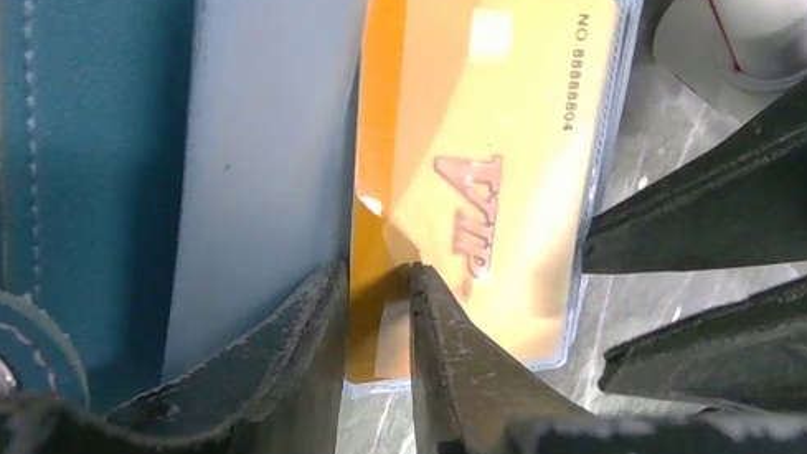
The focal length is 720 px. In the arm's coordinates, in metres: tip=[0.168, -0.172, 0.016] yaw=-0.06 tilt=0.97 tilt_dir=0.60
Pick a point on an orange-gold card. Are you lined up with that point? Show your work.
Orange-gold card: pixel (487, 48)
Where the gripper would land if lowered straight down: (376, 276)
Gap right in the image ≈ 0.021 m
Gap up in the image ≈ 0.046 m
Image right, in the arm's axes = (cos(yaw), sin(yaw)) = (cos(-0.06), sin(-0.06)) = (0.998, -0.060)
Image up, in the arm's axes = (-sin(yaw), cos(yaw)) = (0.060, 0.998)
Move = gap right × image right + gap up × image up = 0.021 × (0.998, -0.060) + 0.046 × (0.060, 0.998) = (0.024, 0.045) m
New position = tip + move = (0.168, -0.172) + (0.024, 0.045) = (0.192, -0.127) m
Length of the move = √(0.024² + 0.045²) = 0.051 m
Lined up (within 0.02 m)? 0.051 ≥ 0.02, so no
